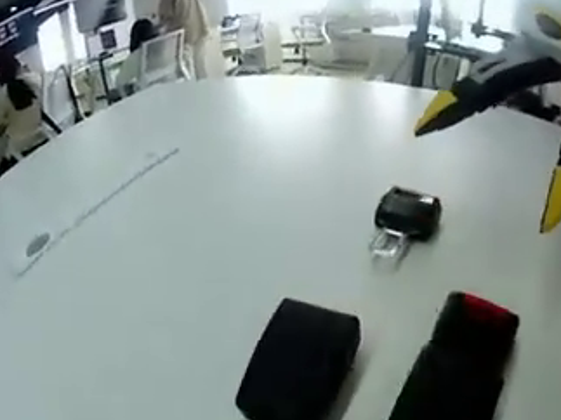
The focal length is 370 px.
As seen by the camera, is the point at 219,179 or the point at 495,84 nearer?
the point at 495,84

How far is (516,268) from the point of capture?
249 mm

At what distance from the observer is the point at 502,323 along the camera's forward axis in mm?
177

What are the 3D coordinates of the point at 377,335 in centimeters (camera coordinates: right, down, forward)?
(6.0, 7.8, 21.3)

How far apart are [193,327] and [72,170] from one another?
43.7 cm

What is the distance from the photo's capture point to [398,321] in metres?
0.220

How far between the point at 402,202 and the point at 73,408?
0.295 meters

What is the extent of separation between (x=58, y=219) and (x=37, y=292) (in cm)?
13.7

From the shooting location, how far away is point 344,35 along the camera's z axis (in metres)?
2.940

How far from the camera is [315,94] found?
0.662m

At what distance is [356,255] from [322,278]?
3.6cm

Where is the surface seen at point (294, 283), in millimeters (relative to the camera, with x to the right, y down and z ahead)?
(10, 53, 260)

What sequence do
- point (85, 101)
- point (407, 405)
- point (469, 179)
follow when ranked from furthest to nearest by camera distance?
point (85, 101) > point (469, 179) > point (407, 405)

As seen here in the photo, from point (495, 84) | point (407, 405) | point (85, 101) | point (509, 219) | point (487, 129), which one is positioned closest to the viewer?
point (407, 405)

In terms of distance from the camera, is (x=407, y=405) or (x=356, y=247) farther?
(x=356, y=247)

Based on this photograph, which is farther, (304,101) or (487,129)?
(304,101)

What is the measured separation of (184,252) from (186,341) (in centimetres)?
9.5

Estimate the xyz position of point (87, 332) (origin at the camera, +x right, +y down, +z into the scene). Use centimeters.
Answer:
(-15.2, 8.2, 24.4)

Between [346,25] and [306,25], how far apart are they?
348 millimetres

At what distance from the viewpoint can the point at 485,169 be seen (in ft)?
1.276

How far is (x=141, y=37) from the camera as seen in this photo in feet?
7.949

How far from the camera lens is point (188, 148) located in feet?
1.645

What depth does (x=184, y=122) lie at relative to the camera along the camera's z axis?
1.993 feet
